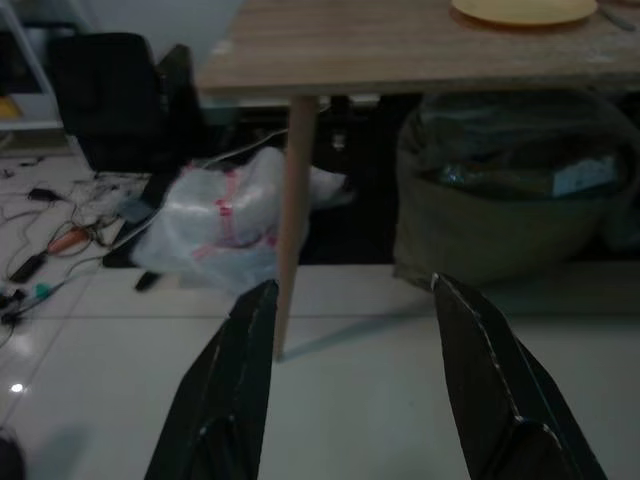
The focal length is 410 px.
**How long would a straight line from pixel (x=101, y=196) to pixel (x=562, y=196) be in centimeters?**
144.6

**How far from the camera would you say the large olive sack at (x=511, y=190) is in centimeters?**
83.7

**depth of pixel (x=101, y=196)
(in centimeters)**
147.1

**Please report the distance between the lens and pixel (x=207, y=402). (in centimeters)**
6.9

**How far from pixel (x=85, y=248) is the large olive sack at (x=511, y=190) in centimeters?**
124.1

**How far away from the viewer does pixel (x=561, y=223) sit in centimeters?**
86.5

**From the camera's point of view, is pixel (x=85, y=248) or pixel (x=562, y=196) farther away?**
pixel (x=85, y=248)

